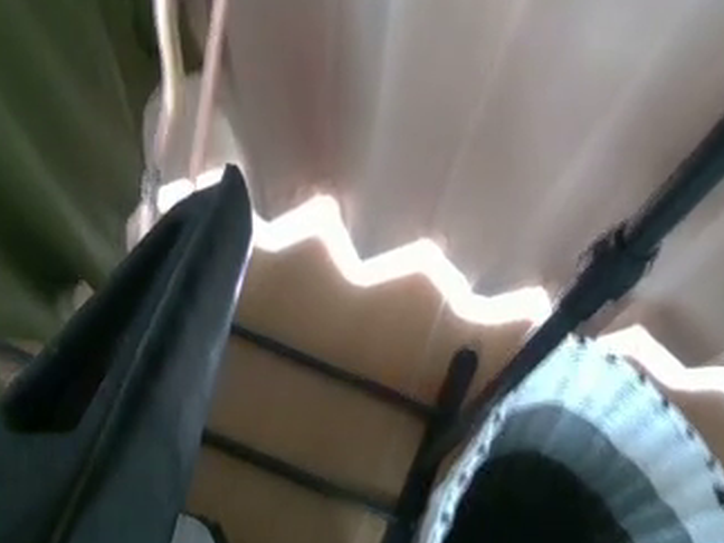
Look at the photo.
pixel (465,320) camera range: 109.5cm
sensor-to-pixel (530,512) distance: 93.8cm
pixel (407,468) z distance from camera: 104.8cm
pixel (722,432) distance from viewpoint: 105.9cm
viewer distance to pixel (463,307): 108.9cm
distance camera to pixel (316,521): 102.1cm
